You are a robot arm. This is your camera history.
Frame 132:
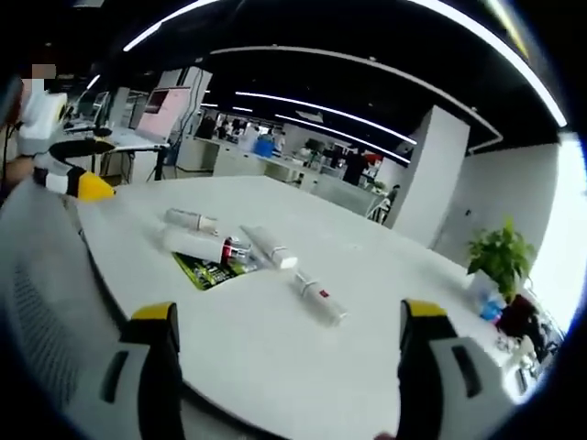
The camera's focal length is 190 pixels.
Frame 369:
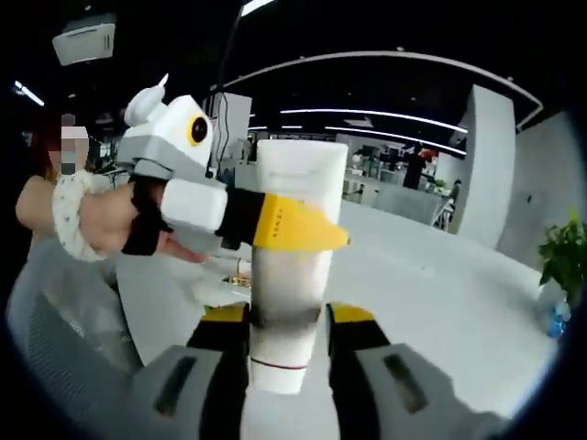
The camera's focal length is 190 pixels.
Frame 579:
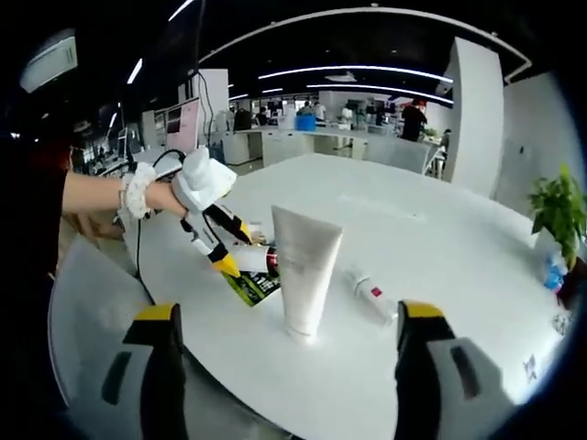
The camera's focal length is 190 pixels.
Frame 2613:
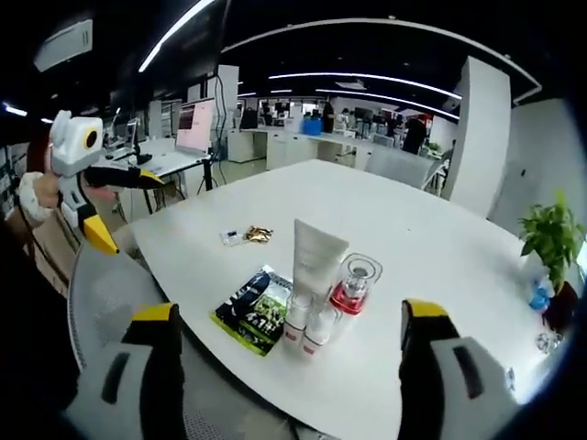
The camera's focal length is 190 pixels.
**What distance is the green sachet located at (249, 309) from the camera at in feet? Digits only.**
0.9

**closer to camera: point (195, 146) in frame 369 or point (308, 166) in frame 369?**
point (308, 166) in frame 369

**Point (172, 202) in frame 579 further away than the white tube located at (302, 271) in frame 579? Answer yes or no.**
Yes.

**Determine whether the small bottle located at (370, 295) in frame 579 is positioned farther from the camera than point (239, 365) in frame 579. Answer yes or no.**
Yes.

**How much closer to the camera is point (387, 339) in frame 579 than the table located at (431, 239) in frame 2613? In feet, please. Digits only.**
1.0

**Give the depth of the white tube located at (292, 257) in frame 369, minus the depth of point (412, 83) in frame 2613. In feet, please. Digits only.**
-9.2

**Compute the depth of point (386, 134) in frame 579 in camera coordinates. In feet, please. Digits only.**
9.0

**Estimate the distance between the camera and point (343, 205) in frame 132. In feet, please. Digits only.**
4.2

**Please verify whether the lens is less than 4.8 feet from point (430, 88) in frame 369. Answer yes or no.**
No.

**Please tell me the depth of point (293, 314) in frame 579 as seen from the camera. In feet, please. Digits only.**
0.6

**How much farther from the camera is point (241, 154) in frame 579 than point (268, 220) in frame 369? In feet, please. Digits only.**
11.7

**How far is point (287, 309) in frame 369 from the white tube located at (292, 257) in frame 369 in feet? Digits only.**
0.1

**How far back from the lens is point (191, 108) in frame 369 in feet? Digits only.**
0.4

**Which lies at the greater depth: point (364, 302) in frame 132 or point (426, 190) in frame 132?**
point (426, 190) in frame 132

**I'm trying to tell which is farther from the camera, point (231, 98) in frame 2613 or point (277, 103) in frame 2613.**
point (277, 103) in frame 2613

